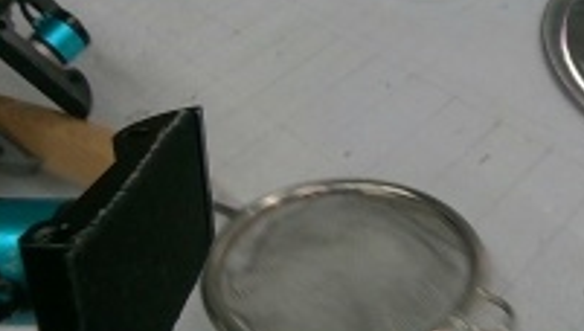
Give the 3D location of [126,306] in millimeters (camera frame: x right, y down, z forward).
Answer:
(-19, 16, 77)

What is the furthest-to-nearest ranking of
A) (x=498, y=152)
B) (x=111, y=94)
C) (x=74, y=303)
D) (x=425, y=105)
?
(x=111, y=94), (x=425, y=105), (x=498, y=152), (x=74, y=303)

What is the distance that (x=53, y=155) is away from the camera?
0.709ft

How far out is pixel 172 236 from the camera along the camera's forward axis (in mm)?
90

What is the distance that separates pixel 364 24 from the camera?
25.2 cm

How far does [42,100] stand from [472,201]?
17.1 centimetres

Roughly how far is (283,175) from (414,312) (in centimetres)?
6.5

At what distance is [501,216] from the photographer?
0.177 meters

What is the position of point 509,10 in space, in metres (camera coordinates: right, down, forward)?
(0.087, -0.062, 0.241)

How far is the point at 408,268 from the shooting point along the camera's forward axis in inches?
6.63

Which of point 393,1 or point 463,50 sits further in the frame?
point 393,1

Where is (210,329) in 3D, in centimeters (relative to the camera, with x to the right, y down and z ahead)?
(-2.0, 4.3, 17.3)

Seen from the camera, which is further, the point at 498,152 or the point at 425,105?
the point at 425,105

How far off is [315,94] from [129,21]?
106mm

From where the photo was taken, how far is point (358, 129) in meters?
0.213

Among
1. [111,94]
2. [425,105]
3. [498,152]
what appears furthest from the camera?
[111,94]

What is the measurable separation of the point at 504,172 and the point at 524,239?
0.082ft

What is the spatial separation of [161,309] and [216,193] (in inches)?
4.75

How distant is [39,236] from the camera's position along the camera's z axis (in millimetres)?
69

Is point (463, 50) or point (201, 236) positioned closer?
point (201, 236)

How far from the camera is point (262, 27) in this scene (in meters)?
0.264

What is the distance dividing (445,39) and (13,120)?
15.5 centimetres

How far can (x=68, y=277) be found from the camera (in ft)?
0.219
